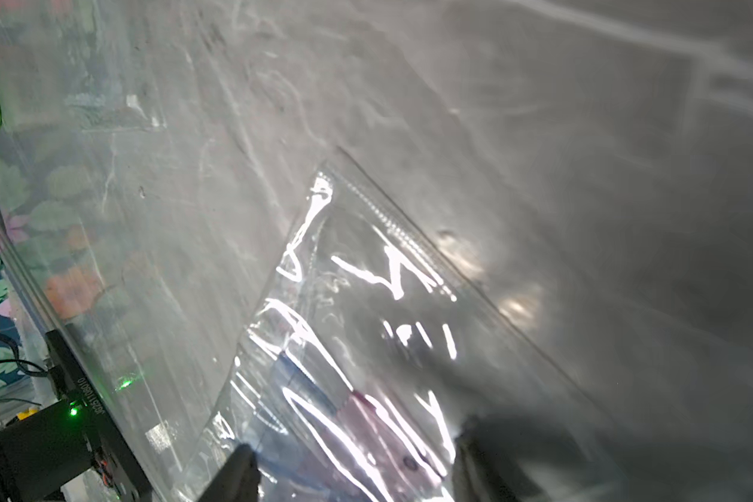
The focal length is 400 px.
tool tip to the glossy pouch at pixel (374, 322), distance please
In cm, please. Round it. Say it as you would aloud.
Three centimetres.
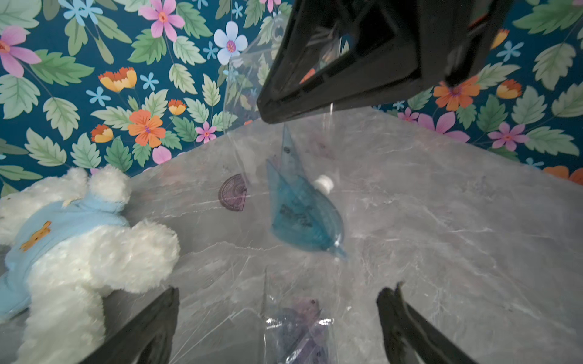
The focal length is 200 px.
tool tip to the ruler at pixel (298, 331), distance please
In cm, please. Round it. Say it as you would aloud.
Nineteen centimetres.
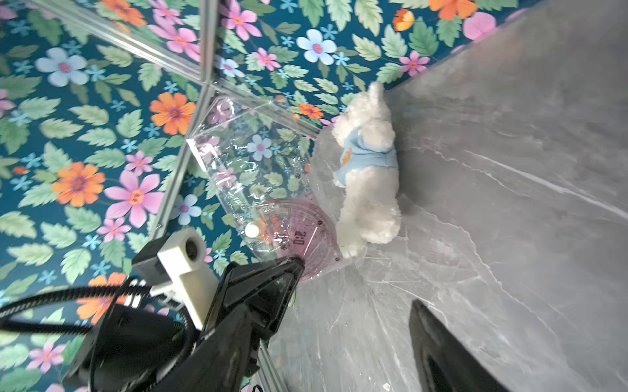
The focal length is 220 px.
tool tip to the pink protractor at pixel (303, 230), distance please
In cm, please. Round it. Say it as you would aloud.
Twelve centimetres.
